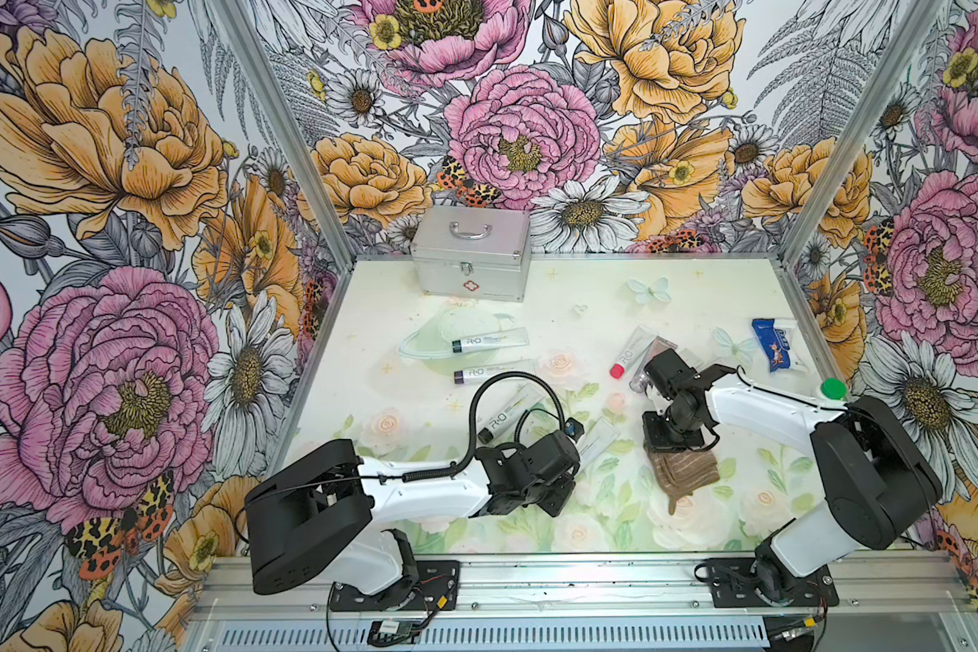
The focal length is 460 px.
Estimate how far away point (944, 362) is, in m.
0.79
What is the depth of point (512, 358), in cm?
103.7
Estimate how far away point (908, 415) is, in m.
0.87
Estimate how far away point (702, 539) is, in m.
0.81
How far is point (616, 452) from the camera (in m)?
0.90
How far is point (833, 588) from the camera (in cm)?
74.8
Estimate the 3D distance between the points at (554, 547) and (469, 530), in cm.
15.2
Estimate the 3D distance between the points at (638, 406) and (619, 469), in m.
0.14
